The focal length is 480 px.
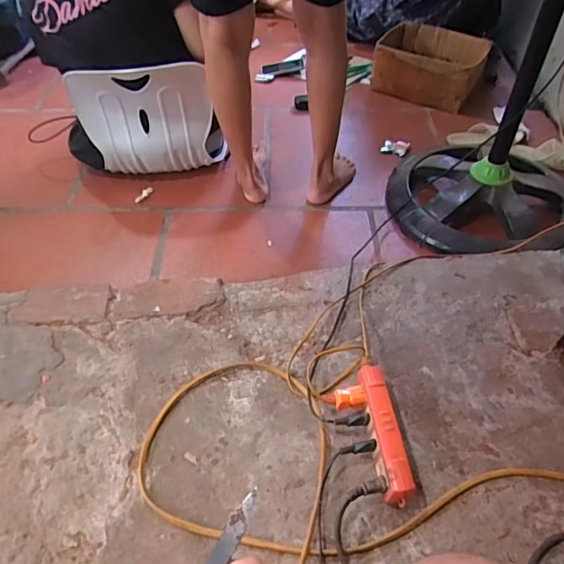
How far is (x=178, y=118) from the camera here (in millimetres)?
1100

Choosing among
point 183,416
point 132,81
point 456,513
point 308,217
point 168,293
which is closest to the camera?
point 456,513

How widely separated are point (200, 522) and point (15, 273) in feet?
2.266

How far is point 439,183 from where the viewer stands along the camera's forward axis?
3.676 ft

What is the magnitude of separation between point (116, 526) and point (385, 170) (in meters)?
0.983

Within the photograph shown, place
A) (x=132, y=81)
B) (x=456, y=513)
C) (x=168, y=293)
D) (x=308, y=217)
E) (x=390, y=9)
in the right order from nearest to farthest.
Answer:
(x=456, y=513) < (x=168, y=293) < (x=132, y=81) < (x=308, y=217) < (x=390, y=9)

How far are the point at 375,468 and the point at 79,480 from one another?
17.11 inches

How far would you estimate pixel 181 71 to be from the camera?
101.9 cm

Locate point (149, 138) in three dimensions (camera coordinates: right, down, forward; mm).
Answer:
(-309, -337, 1123)

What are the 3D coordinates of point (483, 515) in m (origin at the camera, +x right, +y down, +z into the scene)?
(0.277, 0.320, 0.659)

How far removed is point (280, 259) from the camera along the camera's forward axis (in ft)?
3.526

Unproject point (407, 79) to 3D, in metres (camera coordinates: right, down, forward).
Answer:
(0.358, -0.580, 1.372)

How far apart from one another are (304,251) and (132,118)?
493 millimetres

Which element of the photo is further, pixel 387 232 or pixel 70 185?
pixel 70 185

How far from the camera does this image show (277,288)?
92.0 centimetres

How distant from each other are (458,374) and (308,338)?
0.256m

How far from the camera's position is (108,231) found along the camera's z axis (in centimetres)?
112.5

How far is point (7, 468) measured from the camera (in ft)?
2.354

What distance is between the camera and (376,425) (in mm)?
690

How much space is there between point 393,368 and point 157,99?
0.761m

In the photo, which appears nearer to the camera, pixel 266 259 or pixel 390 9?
pixel 266 259

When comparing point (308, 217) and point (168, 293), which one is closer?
point (168, 293)

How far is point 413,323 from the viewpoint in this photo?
85.2cm
